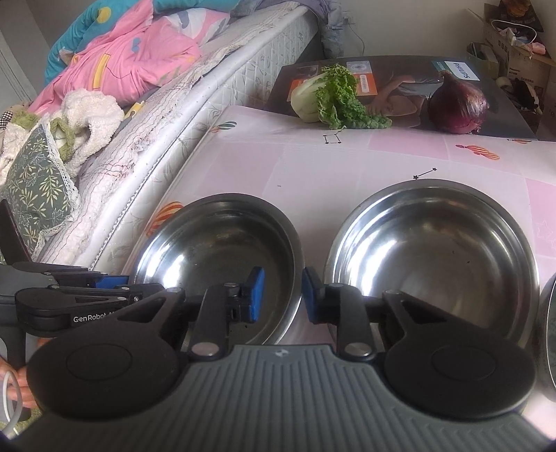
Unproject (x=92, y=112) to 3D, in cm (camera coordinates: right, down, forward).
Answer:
(-40.2, -20.8, 41.2)

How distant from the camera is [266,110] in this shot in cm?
50.6

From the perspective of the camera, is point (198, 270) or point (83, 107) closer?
point (198, 270)

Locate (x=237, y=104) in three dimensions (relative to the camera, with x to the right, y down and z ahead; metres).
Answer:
(-0.124, -0.291, 0.663)

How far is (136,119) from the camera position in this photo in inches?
18.23

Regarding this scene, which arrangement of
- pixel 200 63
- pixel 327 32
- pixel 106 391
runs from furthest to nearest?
1. pixel 327 32
2. pixel 200 63
3. pixel 106 391

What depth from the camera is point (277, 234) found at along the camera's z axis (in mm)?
188

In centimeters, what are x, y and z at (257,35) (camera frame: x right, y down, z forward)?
(-7.7, -54.8, 67.7)

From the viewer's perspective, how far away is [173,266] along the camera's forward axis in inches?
8.40

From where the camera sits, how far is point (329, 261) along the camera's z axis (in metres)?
0.176

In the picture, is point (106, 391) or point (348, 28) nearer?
point (106, 391)

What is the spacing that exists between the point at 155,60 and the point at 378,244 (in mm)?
686

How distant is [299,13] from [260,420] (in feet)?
3.980

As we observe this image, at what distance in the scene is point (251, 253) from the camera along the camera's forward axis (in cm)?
20.4

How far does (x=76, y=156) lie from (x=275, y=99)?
0.432m

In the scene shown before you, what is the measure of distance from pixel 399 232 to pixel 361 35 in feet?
5.170

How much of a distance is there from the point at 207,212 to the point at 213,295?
13.9cm

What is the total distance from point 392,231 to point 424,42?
62.30 inches

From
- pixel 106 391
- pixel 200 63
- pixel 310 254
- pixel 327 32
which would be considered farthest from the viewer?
pixel 327 32

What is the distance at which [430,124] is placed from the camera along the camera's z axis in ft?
1.192

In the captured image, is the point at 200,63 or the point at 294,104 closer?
the point at 294,104

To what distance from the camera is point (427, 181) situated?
193 millimetres

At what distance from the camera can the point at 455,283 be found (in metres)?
0.173
